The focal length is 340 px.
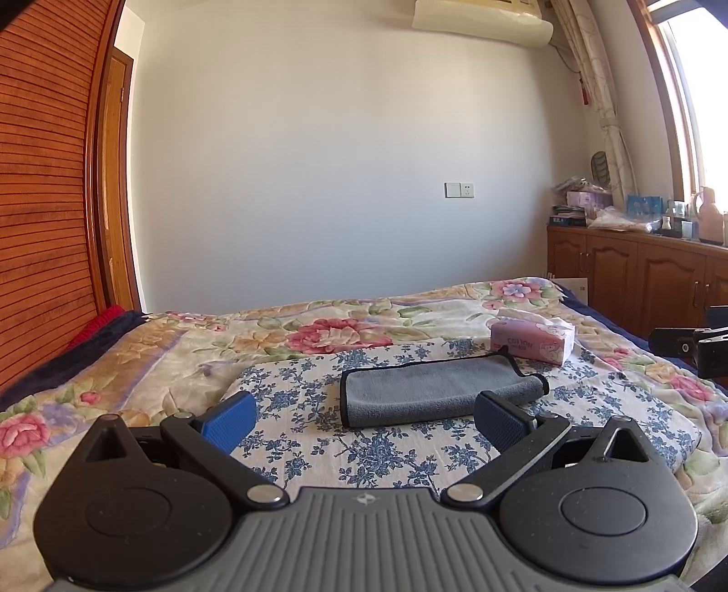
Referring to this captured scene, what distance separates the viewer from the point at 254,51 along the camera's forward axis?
4.696 ft

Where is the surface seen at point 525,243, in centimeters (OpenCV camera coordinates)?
(95.4, -43.7, 186.5)

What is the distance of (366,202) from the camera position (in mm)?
1749

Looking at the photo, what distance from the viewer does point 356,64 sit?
1515 millimetres

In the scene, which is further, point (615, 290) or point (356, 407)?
point (615, 290)

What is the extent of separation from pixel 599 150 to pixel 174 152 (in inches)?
102.67

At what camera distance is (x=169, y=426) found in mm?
84

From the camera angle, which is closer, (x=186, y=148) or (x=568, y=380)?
(x=568, y=380)

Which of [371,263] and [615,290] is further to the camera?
[371,263]

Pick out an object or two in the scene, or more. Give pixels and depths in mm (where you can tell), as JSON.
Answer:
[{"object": "floral bedspread", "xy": [319, 328], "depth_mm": 921}, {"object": "slatted wooden wardrobe", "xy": [41, 228]}, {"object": "blue-flowered white cloth", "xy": [364, 451], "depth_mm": 377}, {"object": "pink tissue box", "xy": [533, 342], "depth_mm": 571}]

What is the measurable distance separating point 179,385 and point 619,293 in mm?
1718

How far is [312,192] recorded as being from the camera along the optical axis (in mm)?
1710

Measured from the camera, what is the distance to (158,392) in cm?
55.9

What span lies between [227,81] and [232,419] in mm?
2072

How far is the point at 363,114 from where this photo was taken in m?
1.609

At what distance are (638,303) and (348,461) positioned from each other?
4.809 ft

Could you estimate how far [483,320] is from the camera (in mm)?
883

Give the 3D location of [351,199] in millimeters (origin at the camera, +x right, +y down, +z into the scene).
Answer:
(-84, -621, 1739)
